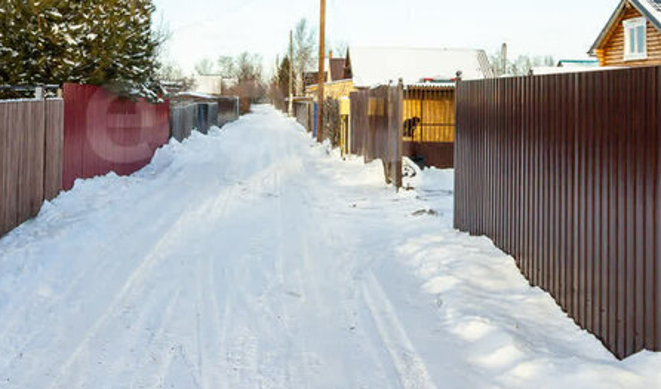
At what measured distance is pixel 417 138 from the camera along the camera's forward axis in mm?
18789

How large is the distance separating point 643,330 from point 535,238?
2146mm

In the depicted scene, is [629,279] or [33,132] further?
[33,132]

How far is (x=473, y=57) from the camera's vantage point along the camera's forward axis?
57771 mm

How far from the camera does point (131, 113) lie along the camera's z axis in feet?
57.1

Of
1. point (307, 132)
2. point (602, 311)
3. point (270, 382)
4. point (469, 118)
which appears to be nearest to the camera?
point (270, 382)

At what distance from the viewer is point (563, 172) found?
6.20 m

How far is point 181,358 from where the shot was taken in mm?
4815

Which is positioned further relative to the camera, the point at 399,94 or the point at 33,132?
the point at 399,94

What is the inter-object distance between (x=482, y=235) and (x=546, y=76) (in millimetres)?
2542

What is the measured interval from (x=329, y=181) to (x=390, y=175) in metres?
2.17

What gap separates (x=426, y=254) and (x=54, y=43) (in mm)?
10710

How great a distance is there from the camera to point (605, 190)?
17.8 ft

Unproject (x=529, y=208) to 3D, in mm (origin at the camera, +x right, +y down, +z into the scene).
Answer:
(1740, 119, 7002)

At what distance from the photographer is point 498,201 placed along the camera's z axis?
7916 millimetres

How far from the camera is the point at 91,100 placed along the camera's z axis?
45.9 feet

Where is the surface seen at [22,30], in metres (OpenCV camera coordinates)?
(-6.34, -3.38, 15.12)

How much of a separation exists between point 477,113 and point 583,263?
134 inches

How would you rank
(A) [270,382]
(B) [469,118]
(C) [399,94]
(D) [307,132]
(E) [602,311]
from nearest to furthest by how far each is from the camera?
(A) [270,382] < (E) [602,311] < (B) [469,118] < (C) [399,94] < (D) [307,132]

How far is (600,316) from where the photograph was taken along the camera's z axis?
209 inches

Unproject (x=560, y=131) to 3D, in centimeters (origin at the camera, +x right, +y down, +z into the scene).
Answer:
(182, -51, 635)

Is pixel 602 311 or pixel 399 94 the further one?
pixel 399 94

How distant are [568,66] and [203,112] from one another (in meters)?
19.2
